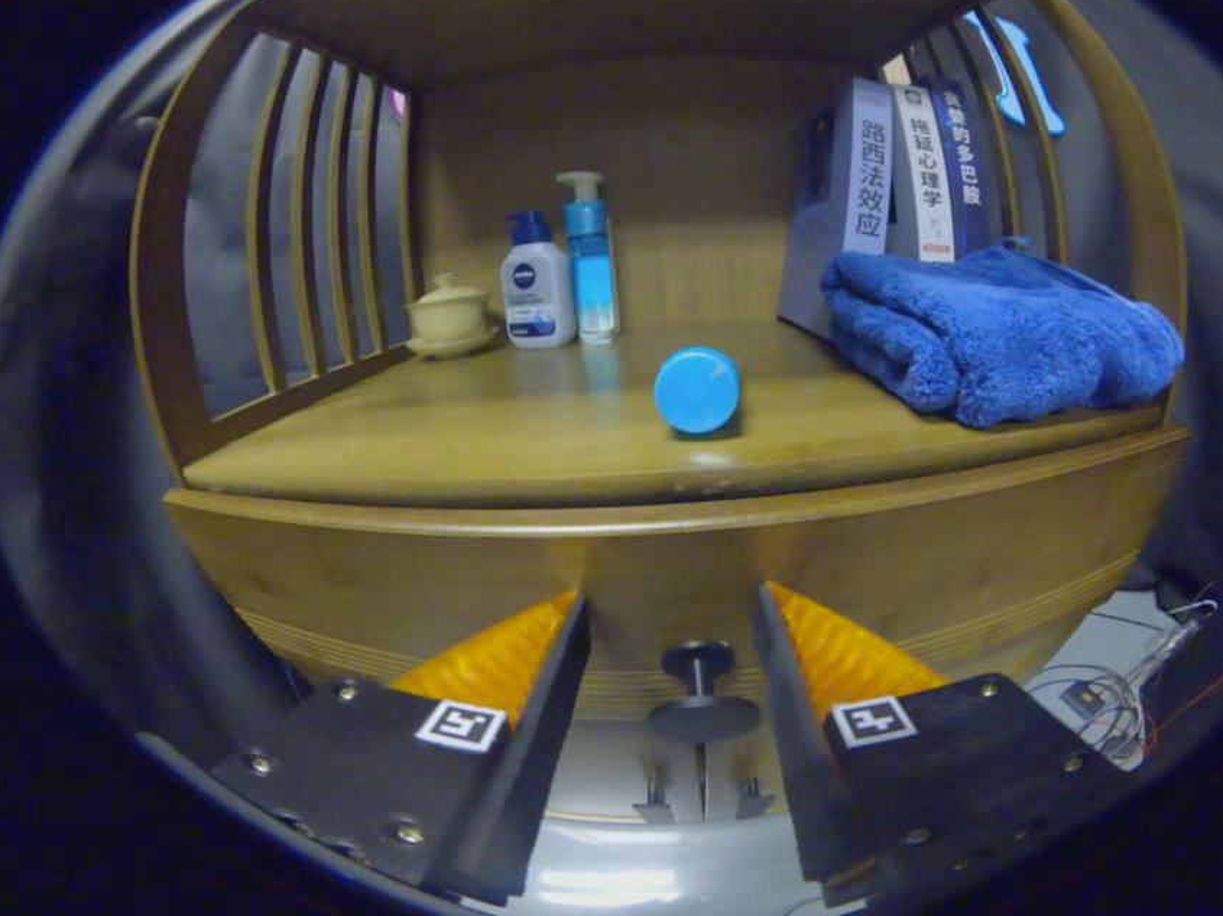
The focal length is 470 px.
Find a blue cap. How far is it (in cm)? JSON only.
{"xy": [698, 390], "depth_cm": 17.0}
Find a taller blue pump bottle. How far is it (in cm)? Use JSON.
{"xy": [593, 260], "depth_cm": 38.8}
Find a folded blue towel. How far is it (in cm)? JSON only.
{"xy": [995, 330], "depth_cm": 14.7}
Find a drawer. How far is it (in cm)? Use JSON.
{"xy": [667, 585], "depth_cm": 13.4}
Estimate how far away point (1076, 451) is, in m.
0.146
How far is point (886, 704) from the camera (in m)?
0.065
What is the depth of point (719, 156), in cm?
42.1
